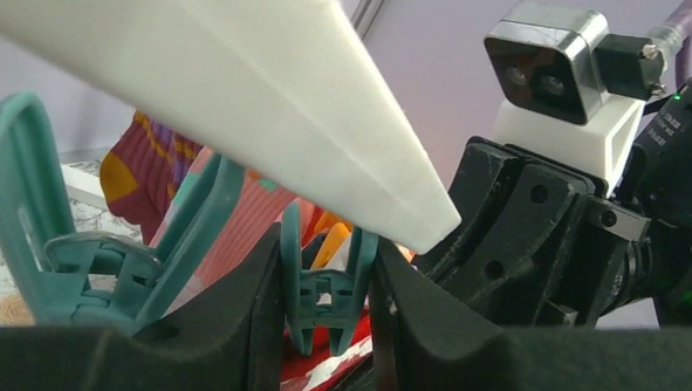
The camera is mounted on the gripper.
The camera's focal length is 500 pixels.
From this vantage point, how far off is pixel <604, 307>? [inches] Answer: Depth: 8.1 in.
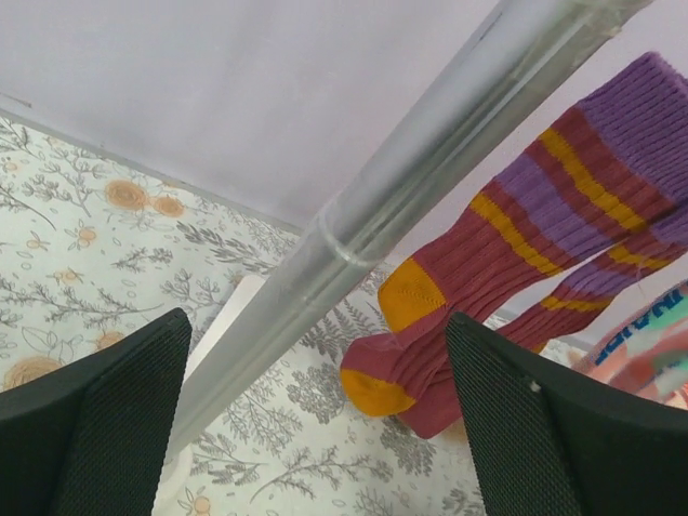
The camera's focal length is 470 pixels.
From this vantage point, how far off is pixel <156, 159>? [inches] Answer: Depth: 19.0 in.
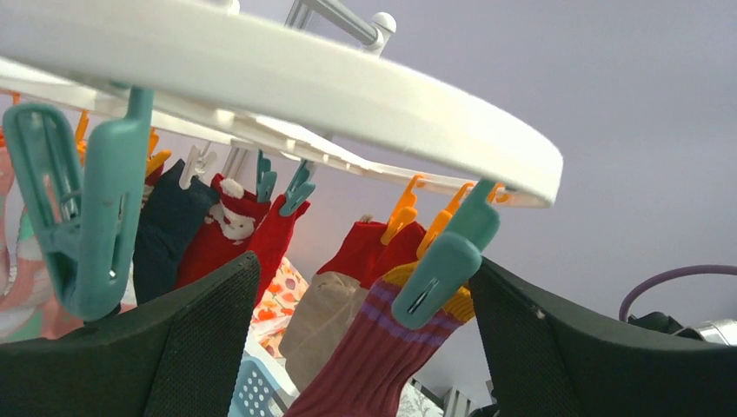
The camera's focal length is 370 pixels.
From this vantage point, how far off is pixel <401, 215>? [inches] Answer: Depth: 13.5 in.
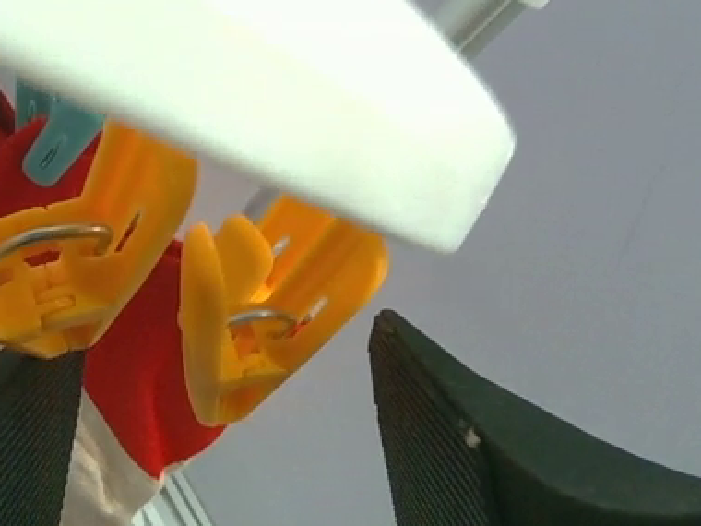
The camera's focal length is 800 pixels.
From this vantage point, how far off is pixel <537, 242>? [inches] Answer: Depth: 20.7 in.
